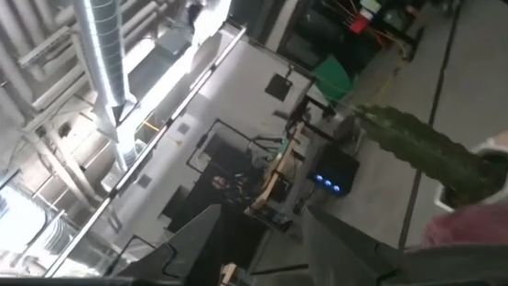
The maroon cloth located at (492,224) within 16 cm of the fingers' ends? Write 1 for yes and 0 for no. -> 0
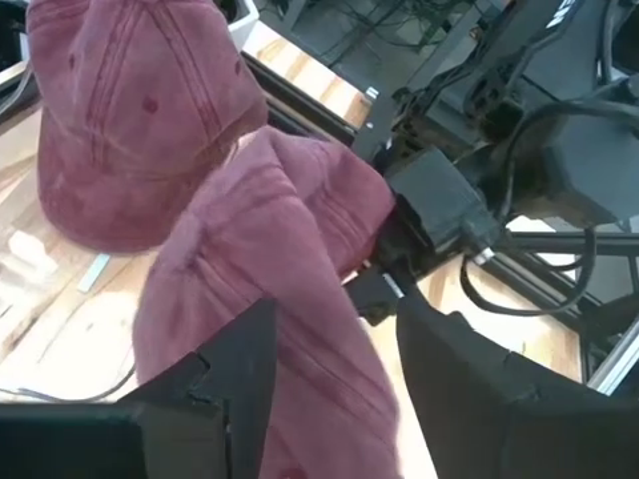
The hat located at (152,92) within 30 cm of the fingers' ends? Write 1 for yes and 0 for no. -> 1
